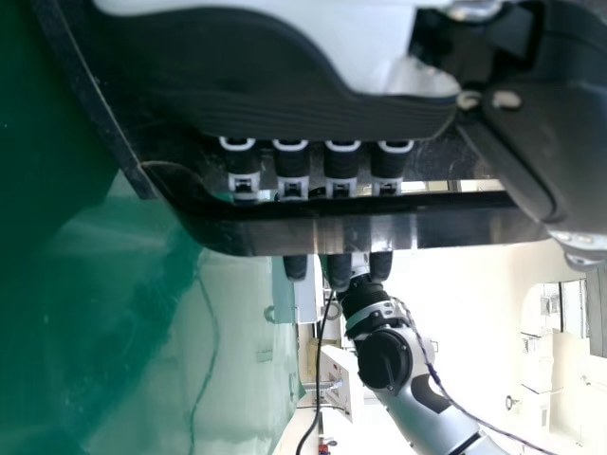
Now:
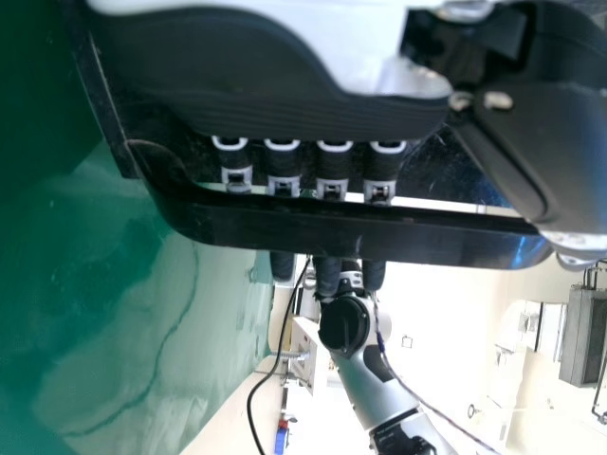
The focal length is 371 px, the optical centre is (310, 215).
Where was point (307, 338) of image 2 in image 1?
[337, 366]
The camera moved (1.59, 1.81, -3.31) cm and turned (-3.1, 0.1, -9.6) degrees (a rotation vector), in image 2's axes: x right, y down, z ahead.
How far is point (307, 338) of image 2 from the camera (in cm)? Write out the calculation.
Same point in image 1: (337, 366)
Lens distortion: too large to triangulate
Depth by eye ≈ 107.8 cm
